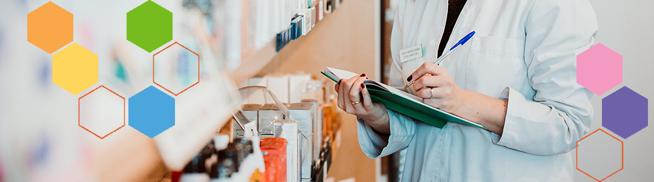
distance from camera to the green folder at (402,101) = 64.3 cm
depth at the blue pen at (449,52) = 66.0 cm
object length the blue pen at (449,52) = 13.4 cm
